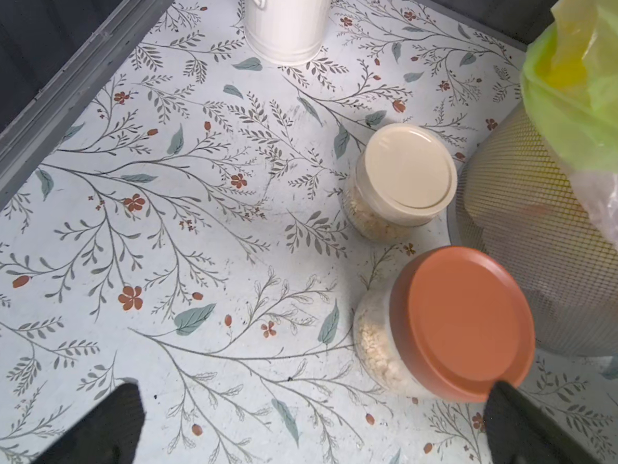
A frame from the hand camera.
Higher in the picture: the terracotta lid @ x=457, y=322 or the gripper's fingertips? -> the terracotta lid @ x=457, y=322
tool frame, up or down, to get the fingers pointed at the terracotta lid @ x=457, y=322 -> down
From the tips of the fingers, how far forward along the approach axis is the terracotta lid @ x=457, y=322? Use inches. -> around 3.3in
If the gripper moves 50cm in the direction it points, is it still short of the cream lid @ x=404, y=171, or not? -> nope
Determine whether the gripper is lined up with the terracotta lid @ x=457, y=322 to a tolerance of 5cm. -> nope
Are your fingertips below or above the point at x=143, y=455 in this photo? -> above
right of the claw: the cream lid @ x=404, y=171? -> yep
